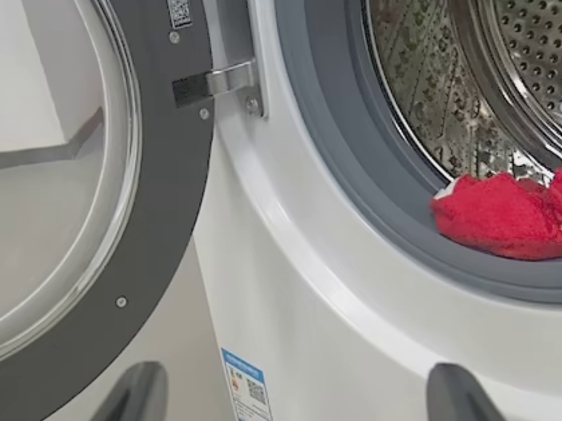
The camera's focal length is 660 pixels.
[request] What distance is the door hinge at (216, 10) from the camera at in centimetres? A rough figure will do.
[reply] The door hinge at (216, 10) is at a depth of 48 cm.
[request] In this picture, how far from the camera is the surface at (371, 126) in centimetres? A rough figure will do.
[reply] Seen from the camera, the surface at (371, 126) lies at a depth of 50 cm.
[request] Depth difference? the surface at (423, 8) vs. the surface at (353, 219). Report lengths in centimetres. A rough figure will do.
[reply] The depth gap between the surface at (353, 219) and the farther surface at (423, 8) is 23 cm.
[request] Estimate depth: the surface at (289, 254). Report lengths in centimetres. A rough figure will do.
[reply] Along the camera's viewing axis, the surface at (289, 254) is 53 cm out.
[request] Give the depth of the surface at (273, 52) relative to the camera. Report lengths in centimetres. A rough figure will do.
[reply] The surface at (273, 52) sits 48 cm from the camera.
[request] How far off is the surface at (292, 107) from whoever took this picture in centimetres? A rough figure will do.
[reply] The surface at (292, 107) appears at a camera distance of 49 cm.
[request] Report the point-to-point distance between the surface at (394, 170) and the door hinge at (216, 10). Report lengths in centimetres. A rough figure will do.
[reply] The estimated distance from the door hinge at (216, 10) to the surface at (394, 170) is 16 cm.
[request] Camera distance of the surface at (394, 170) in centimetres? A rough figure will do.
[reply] The surface at (394, 170) is at a depth of 49 cm.
